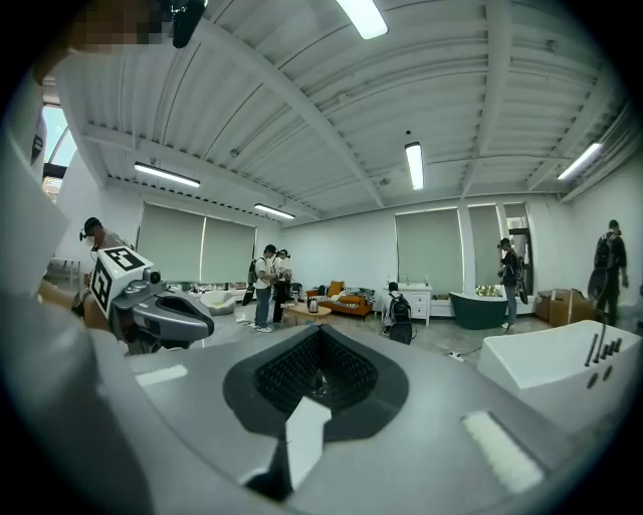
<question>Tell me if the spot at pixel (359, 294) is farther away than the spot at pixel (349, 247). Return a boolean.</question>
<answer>false</answer>
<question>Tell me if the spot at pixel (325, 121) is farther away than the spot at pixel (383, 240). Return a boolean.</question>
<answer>false</answer>
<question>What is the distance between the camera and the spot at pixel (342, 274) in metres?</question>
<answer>It's about 4.39 m away.</answer>
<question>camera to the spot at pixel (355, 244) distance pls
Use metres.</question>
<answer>4.27 m from the camera.</answer>
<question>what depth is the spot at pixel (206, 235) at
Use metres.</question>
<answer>Around 3.82 m.</answer>
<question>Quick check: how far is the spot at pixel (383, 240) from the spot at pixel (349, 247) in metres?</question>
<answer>Roughly 0.99 m in a straight line.</answer>
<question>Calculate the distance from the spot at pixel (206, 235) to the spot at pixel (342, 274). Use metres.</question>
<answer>Roughly 4.17 m in a straight line.</answer>
